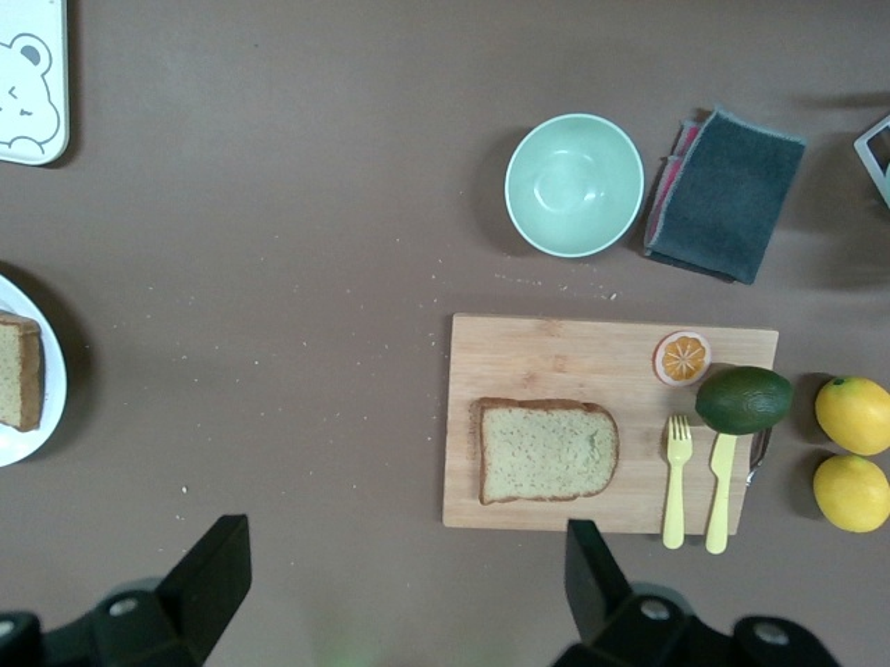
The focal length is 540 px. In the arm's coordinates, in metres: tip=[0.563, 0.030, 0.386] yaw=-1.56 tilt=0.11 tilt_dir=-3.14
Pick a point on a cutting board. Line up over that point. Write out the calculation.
Cutting board: at (511, 357)
Spot straight below the gripper: (433, 307)
Offset right in the image ≈ 0.077 m
Offset up in the image ≈ -0.050 m
Image right, in the arm's axes = (cos(yaw), sin(yaw)) = (cos(-1.56), sin(-1.56)) = (0.011, -1.000)
Image up, in the arm's axes = (-sin(yaw), cos(yaw)) = (1.000, 0.011)
Move = offset right · image right + offset up · image up = 0.077 · (0.011, -1.000) + (-0.050) · (1.000, 0.011) = (-0.049, -0.078) m
Goal = tip + move = (0.563, 0.030) + (-0.049, -0.078) = (0.514, -0.048) m
Distance to move = √((-0.049)² + (-0.078)²) = 0.092 m
Lined up before the move (within 0.02 m)? 0.092 ≥ 0.02, so no
